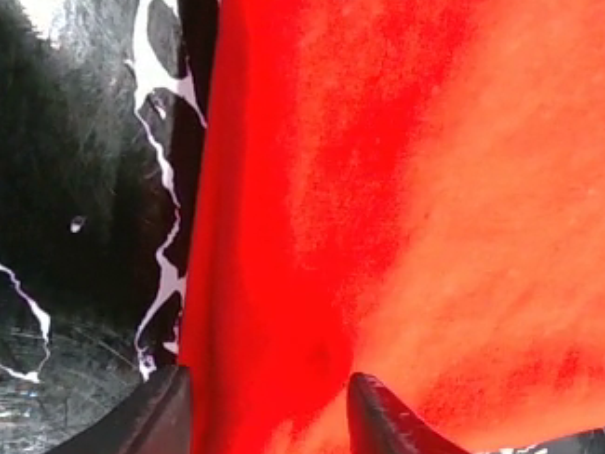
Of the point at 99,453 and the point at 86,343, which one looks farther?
the point at 86,343

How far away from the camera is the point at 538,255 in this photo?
19.4 cm

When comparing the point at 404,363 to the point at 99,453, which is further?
the point at 404,363

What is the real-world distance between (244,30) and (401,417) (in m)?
0.072

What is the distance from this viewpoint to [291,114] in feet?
0.457

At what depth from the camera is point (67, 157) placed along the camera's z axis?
131 mm

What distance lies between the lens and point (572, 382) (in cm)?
22.0

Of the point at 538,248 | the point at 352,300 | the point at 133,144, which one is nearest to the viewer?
the point at 133,144

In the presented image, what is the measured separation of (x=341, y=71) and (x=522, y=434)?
0.428 feet

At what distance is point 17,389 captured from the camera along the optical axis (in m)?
0.142

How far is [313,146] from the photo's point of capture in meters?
0.145

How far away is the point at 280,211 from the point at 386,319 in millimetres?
42

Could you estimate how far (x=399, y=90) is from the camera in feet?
0.499

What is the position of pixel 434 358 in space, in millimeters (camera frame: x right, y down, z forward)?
(33, 34, 184)

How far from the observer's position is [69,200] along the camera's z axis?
0.134 metres

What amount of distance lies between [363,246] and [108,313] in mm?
56

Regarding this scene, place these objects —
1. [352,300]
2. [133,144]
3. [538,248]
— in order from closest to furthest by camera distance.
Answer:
[133,144] < [352,300] < [538,248]

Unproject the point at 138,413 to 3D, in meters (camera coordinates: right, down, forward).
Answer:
(-0.026, 0.030, 0.114)

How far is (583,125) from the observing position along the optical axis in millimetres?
187

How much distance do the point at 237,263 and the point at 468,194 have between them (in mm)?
60

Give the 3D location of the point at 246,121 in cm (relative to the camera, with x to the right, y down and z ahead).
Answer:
(-1.0, -1.9, 13.6)

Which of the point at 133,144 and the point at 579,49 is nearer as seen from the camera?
the point at 133,144
